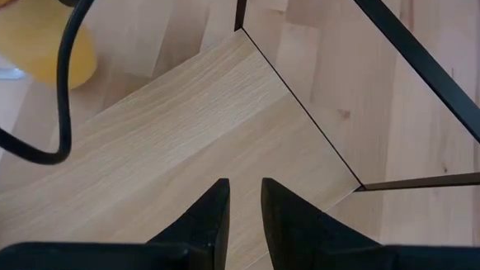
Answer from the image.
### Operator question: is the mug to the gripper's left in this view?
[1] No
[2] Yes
2

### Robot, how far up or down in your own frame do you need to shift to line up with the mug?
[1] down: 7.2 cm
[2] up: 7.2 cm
2

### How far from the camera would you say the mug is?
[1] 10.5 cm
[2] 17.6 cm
2

